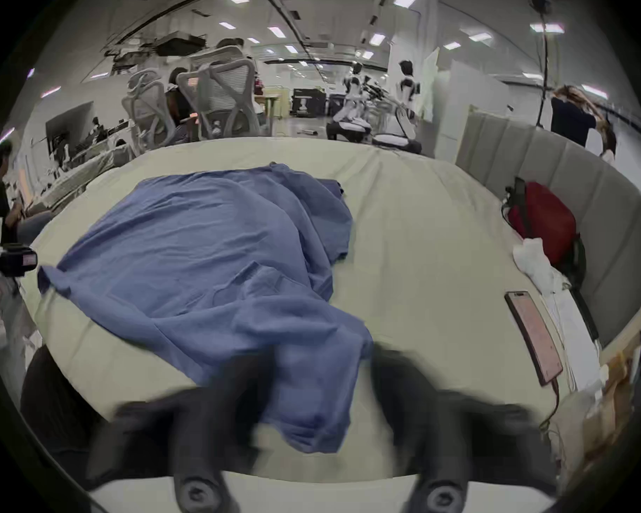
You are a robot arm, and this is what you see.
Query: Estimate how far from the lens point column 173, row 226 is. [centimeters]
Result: about 27.6 cm
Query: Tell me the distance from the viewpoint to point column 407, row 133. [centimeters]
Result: about 230.9 cm
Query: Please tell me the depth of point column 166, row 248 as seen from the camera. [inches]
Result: about 9.3 in
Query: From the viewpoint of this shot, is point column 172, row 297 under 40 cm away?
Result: yes
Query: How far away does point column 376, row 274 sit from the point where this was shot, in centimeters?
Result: about 24.3 cm
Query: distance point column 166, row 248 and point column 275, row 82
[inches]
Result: about 323.0 in
